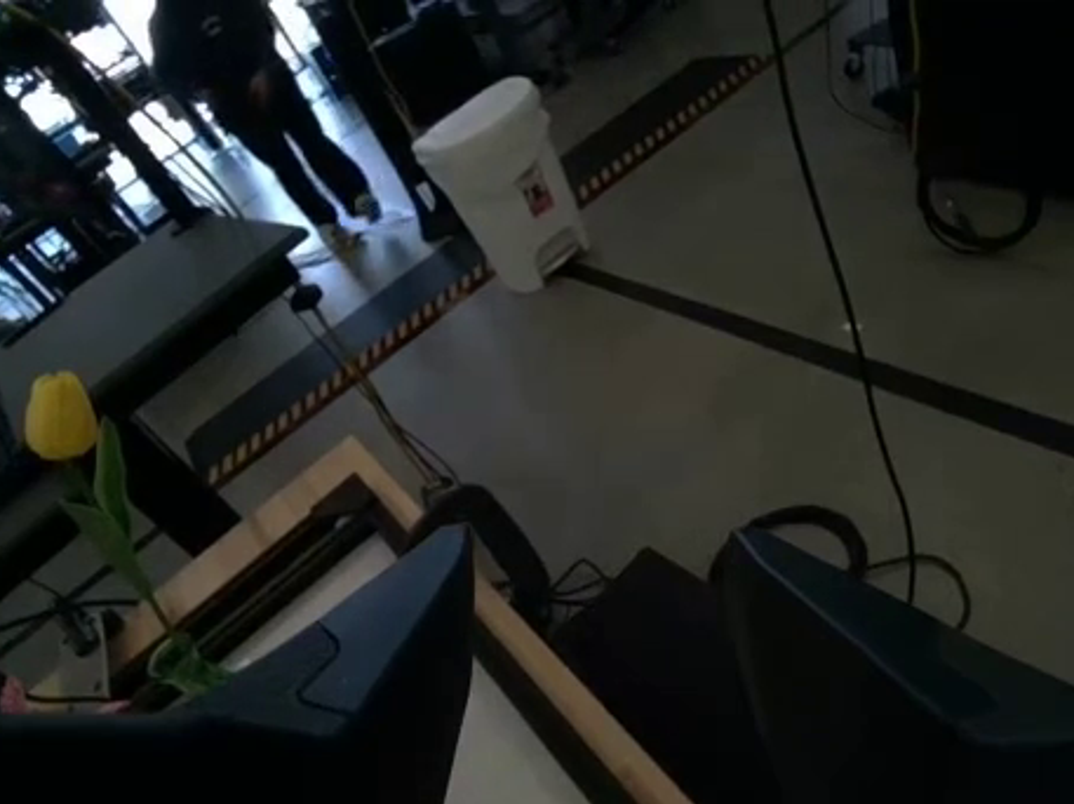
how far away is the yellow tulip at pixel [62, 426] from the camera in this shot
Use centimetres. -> About 40.4 cm.
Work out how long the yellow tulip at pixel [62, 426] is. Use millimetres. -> Maybe 47 mm.
